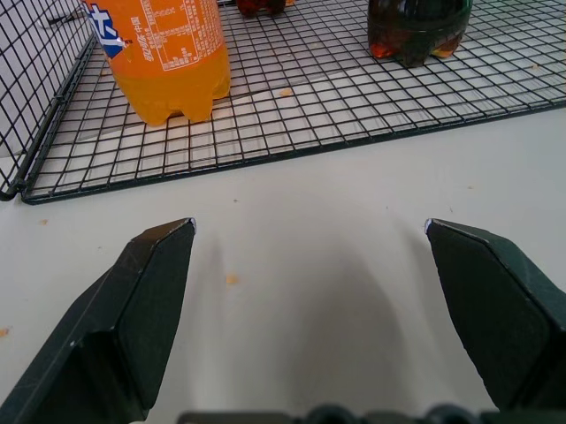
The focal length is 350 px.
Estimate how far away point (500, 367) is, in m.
0.070
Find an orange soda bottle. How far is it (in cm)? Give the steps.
Position in the image: (163, 52)
Edges: (109, 63), (228, 63)
Apparent size = 228 - 109 = 119 px
Physical size ≈ 6.1 cm
Depth = focal length * physical size / apparent size = 350 * 6.1 / 119 = 17.9 cm
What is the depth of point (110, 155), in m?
0.191
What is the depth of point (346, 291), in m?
0.122
